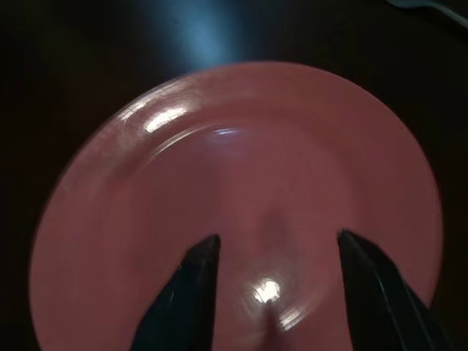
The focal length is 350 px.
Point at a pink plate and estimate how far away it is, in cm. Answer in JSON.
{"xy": [272, 157], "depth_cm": 21.7}
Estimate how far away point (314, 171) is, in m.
0.205
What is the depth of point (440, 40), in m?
0.251
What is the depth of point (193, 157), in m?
0.230
